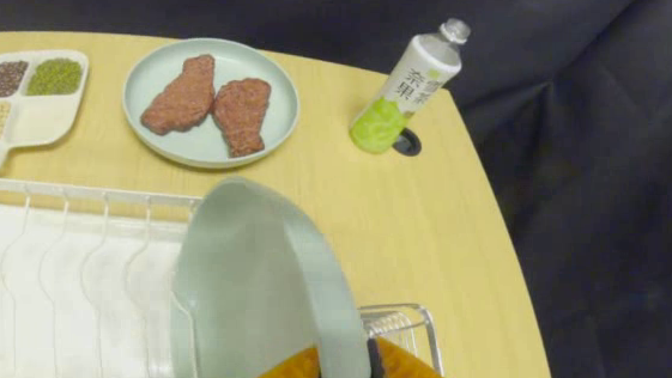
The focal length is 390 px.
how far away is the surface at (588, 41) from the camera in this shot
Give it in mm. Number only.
699
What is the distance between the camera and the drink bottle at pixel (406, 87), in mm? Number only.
410
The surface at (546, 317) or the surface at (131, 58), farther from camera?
surface at (546, 317)
